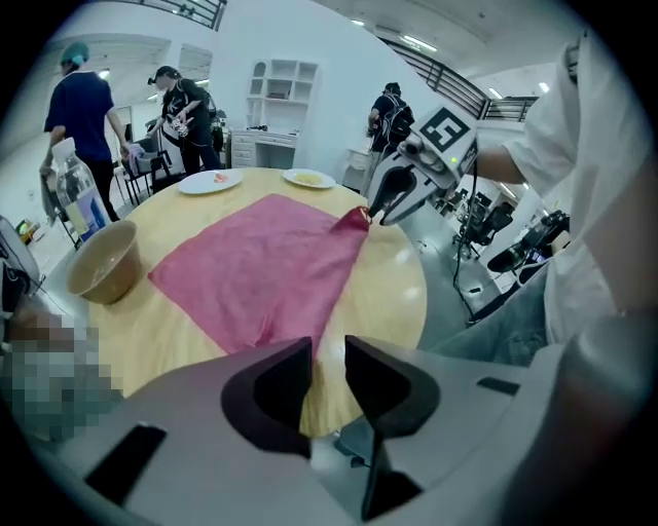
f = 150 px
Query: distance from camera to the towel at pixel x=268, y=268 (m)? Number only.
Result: 0.2
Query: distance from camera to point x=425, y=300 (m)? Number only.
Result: 0.2
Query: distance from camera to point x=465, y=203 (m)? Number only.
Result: 3.4
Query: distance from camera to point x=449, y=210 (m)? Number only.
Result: 3.6
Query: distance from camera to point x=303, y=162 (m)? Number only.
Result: 2.4
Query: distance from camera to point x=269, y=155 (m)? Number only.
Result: 2.3
